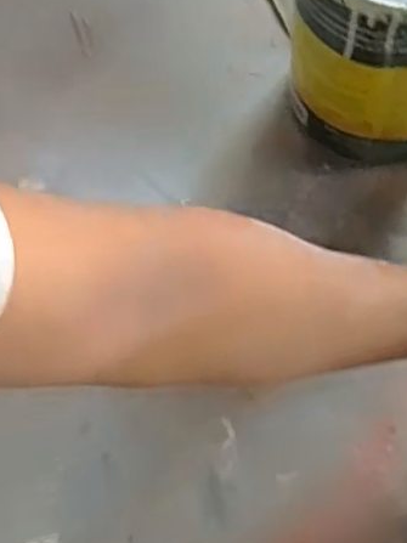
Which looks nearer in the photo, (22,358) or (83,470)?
(22,358)

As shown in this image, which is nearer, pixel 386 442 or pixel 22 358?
pixel 22 358

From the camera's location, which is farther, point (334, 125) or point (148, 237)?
point (334, 125)

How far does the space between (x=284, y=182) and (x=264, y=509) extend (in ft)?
0.88

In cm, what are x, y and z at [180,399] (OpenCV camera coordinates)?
(-1.5, 9.0, 56.7)

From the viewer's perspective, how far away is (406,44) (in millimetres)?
490

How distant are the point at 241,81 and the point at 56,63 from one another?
189mm

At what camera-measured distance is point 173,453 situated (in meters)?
0.56

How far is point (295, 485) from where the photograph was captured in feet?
1.80

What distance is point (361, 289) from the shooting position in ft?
1.34

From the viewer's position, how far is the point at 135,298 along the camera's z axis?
32.5 centimetres

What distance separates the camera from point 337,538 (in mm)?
533

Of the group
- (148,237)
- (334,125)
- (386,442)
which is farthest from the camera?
(334,125)

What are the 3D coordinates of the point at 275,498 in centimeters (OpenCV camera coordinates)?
(5.2, 15.6, 54.7)

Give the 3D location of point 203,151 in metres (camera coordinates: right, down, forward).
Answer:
(0.000, -0.110, 0.672)

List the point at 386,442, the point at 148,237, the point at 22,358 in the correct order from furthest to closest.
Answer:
the point at 386,442 → the point at 148,237 → the point at 22,358

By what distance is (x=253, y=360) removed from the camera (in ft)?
1.22

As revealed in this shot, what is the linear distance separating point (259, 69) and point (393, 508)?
0.39 meters

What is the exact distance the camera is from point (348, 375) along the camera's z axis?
56.0 centimetres

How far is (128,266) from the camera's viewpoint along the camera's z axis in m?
0.33

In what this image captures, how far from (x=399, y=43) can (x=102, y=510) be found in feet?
1.26

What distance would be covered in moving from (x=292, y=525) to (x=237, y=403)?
0.09 m

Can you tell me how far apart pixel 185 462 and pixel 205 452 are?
0.62 inches
